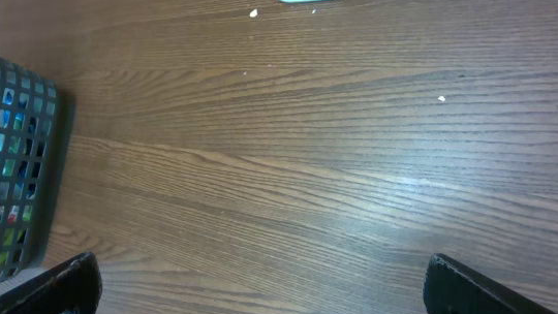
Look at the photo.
Is the separation between the surface at x=86, y=41 and the camera under 1000 millimetres?
yep
nearer the camera? the surface at x=73, y=306 or the surface at x=540, y=69
the surface at x=73, y=306
Which object has the greater depth, the surface at x=78, y=207 or the surface at x=467, y=303?
the surface at x=78, y=207
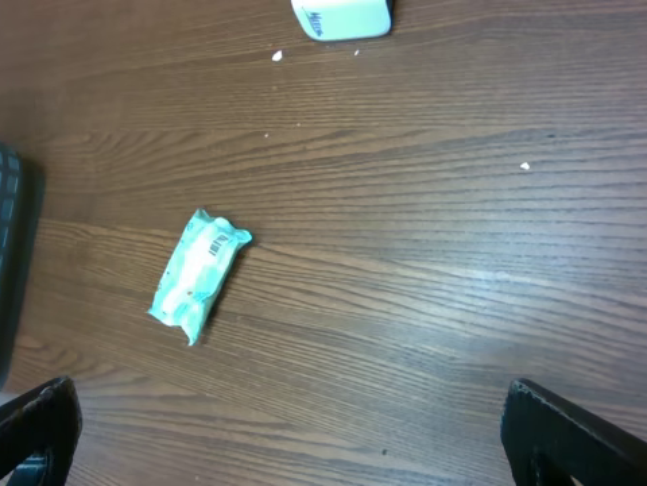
Is the separation between the surface at x=631, y=208 and the camera under 620 millimetres?
yep
nearer the camera? the surface at x=616, y=270 or the surface at x=111, y=444
the surface at x=616, y=270
Which object has the greater depth, the surface at x=500, y=195 or the surface at x=42, y=328?
the surface at x=42, y=328
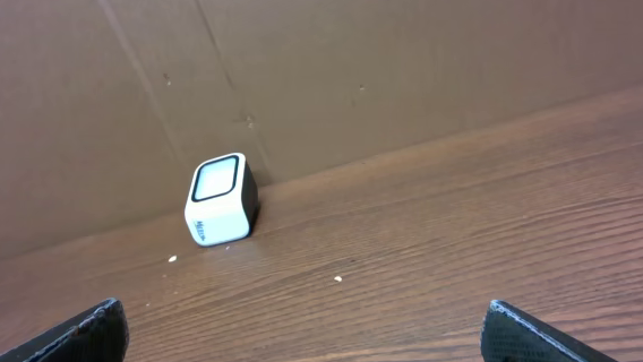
Is the separation between the surface at x=319, y=195 and the camera under 280 millimetres?
nope
nearer the camera? the surface at x=16, y=302 or the surface at x=514, y=192
the surface at x=514, y=192
Which object has the greater depth, the surface at x=639, y=143 or the surface at x=151, y=88?
the surface at x=151, y=88
